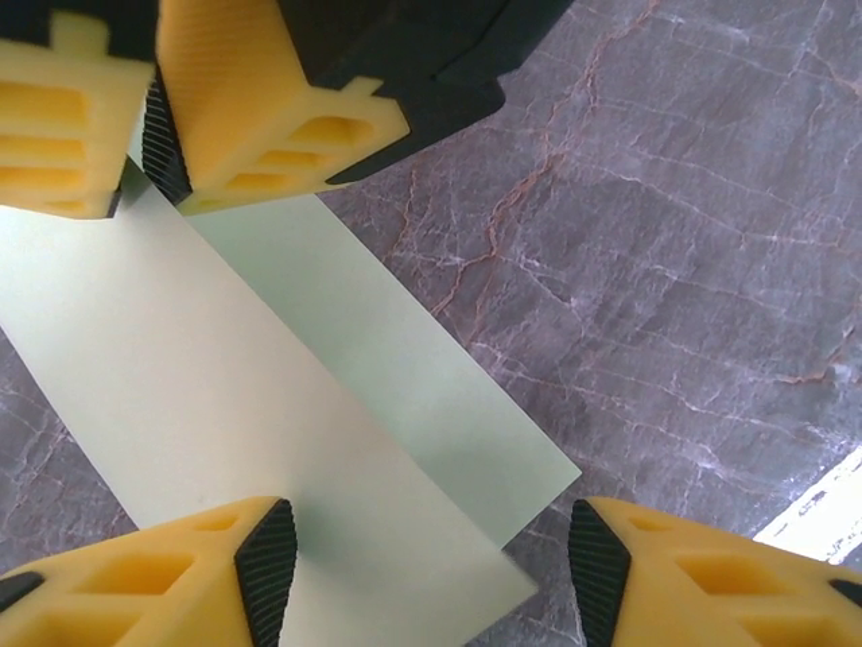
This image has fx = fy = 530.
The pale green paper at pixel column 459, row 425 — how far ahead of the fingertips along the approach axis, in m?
About 0.037 m.
